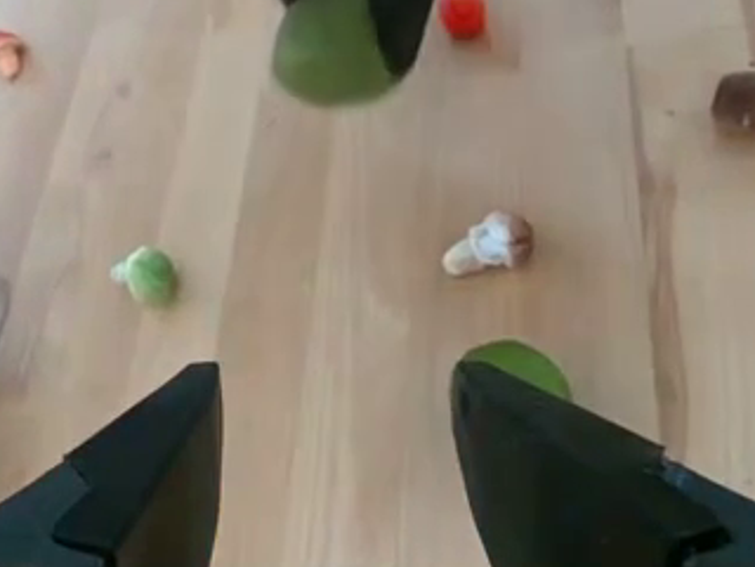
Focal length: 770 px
Trimming a strip off just one side edge, which side, left or right, would you crop to cut out the green lime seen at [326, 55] but keep the brown-capped toy mushroom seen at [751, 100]?
(a) right (b) left
(b) left
If the arm must approach the brown-capped toy mushroom from the side without crossing over the green lime in the image, should it come from the right or left?
(a) left (b) right
(b) right
